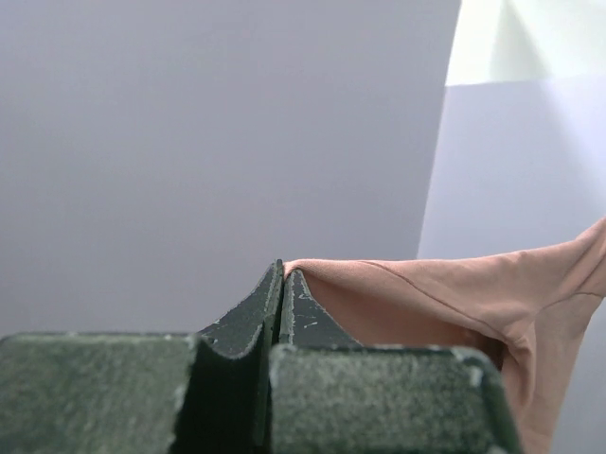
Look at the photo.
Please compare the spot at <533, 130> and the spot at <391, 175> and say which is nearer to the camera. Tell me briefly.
the spot at <533, 130>
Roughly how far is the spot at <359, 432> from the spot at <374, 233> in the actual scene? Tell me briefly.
Roughly 103.1 cm.
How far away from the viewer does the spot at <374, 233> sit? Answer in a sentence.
It's roughly 104.1 cm from the lens.
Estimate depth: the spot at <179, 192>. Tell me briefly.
Looks like 75.1 cm.
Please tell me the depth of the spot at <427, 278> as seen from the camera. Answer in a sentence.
It's roughly 20.2 cm from the lens.
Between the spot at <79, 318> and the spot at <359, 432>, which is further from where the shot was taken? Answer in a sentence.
I'd go with the spot at <79, 318>.
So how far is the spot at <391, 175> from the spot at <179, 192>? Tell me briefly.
About 57.4 cm.
